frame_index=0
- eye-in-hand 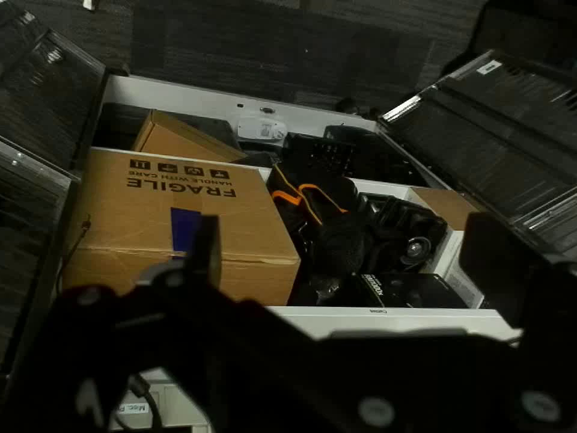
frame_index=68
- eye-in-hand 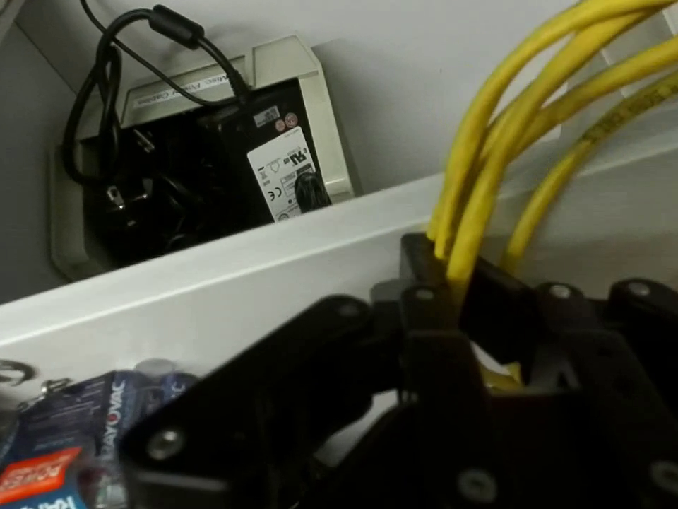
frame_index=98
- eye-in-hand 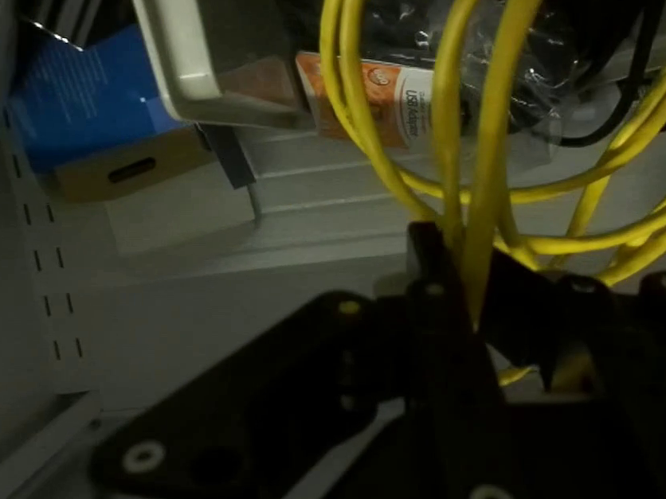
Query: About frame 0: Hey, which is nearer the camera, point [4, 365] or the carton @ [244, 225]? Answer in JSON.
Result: {"value": "point [4, 365]"}
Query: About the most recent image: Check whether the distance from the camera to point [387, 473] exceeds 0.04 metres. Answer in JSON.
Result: {"value": true}
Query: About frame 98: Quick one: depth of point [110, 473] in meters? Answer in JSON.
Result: {"value_m": 0.079}
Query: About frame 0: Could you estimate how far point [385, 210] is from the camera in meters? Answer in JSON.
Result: {"value_m": 0.693}
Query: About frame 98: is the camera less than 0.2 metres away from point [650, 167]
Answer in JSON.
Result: {"value": false}
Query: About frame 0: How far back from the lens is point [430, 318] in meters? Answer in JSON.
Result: {"value_m": 0.585}
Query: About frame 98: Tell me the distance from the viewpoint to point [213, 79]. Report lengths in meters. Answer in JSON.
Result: {"value_m": 0.217}
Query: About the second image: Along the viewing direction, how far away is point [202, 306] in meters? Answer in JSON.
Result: {"value_m": 0.172}
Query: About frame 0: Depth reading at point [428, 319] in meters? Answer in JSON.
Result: {"value_m": 0.584}
